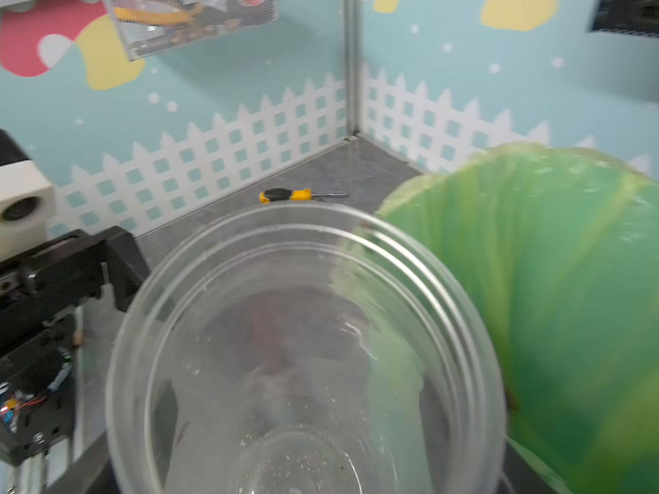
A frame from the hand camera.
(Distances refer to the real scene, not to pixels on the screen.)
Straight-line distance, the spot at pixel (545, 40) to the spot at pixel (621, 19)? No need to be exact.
9 in
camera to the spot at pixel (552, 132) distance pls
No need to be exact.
21 in
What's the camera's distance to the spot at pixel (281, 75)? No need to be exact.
28 in
